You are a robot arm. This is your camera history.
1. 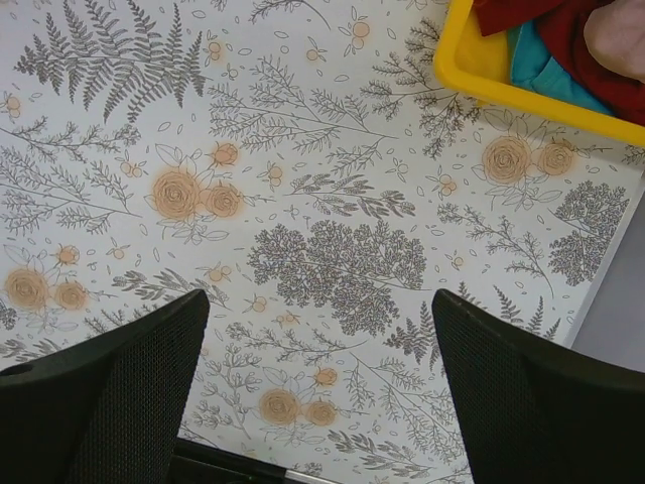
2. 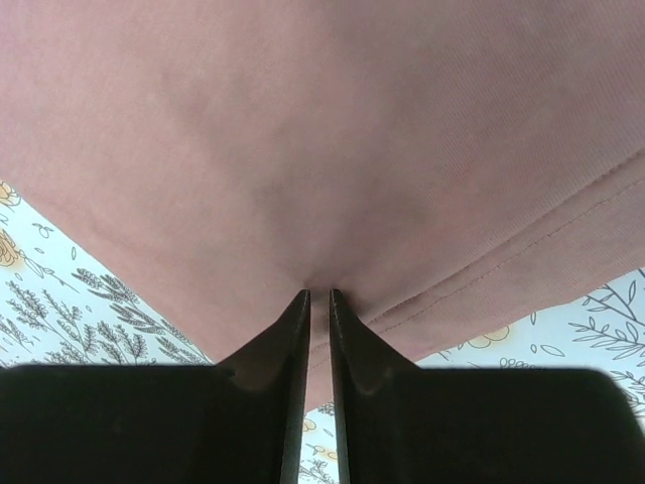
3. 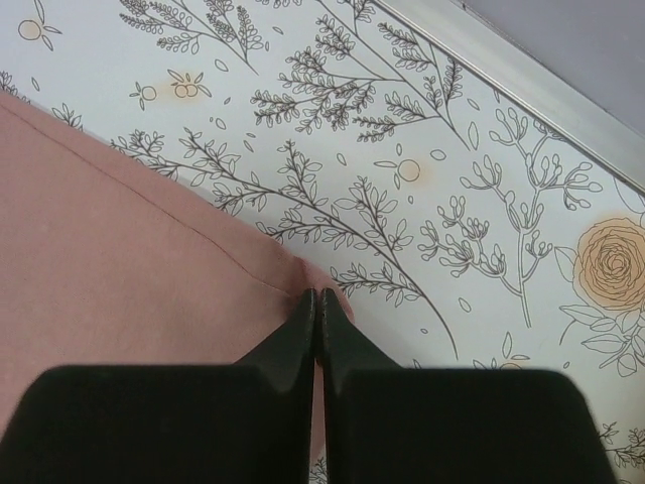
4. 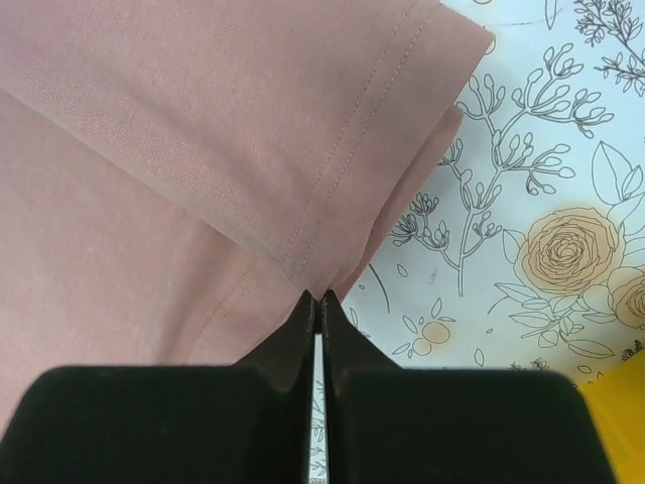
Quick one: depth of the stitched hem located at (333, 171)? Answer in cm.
15.6 cm
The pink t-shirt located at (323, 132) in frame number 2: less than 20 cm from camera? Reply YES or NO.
YES
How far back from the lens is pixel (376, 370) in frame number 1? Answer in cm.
36.9 cm
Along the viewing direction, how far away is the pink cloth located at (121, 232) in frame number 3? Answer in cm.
15.2 cm
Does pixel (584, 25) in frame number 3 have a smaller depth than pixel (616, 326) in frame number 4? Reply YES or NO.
YES
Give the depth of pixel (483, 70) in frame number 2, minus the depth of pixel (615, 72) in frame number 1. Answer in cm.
-17.5 cm
